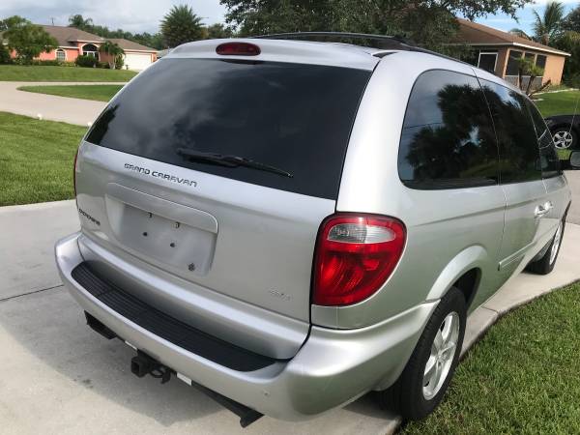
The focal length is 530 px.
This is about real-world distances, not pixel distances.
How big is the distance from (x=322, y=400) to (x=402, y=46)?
71.0 inches

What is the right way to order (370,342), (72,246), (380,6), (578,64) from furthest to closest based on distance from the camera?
(578,64) > (380,6) > (72,246) > (370,342)

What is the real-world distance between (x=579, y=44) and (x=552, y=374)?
53427mm

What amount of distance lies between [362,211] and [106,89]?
1215 inches

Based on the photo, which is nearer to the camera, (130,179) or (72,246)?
(130,179)

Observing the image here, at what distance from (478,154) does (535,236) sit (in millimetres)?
1271

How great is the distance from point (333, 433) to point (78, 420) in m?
1.24

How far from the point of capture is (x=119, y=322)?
2383mm

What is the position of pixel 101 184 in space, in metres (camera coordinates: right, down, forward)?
(-0.91, -0.16, 2.55)

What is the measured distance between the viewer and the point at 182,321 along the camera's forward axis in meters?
2.30

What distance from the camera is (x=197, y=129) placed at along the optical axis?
2311mm

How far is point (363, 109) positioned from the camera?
205 centimetres

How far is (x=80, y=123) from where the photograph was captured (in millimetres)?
13992

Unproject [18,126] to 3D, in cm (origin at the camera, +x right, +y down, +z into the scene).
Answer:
(-633, -213, 1226)

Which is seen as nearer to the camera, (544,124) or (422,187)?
(422,187)

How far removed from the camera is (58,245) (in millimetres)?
2938

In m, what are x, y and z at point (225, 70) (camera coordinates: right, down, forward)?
(-0.30, -0.68, 2.44)

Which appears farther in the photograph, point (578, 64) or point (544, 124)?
point (578, 64)

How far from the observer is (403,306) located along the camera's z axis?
2150mm

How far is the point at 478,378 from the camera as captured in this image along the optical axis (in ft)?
10.1

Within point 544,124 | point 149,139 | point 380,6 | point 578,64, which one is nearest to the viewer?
point 149,139

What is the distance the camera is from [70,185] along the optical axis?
6.81 metres

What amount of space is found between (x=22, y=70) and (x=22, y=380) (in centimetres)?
4155
